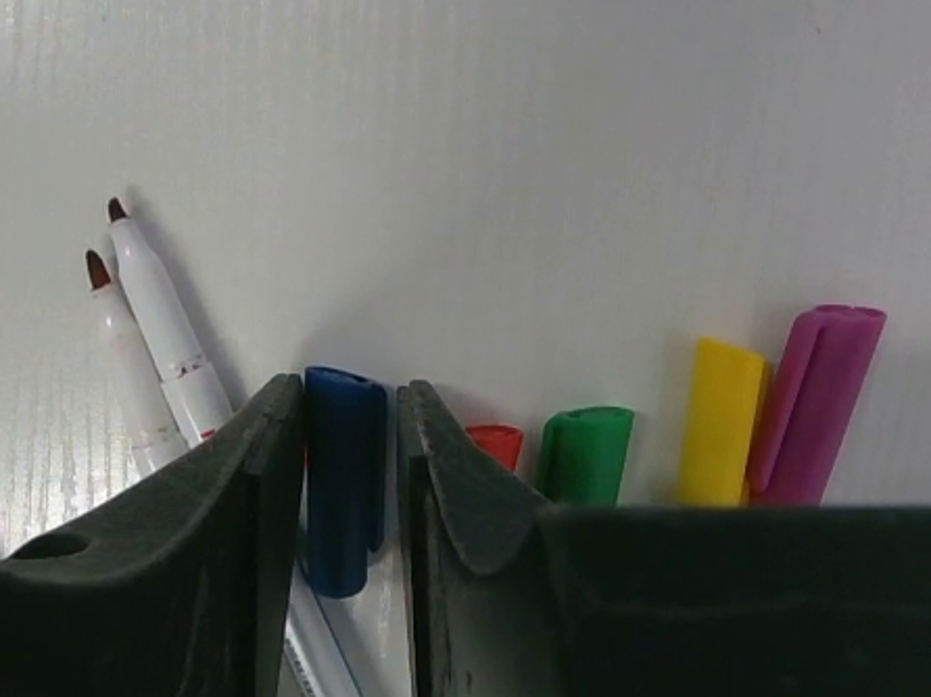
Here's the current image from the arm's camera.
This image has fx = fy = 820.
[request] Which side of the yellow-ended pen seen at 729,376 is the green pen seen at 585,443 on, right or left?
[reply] Left
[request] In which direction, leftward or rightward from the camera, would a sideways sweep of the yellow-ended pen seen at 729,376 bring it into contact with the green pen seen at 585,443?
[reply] Leftward
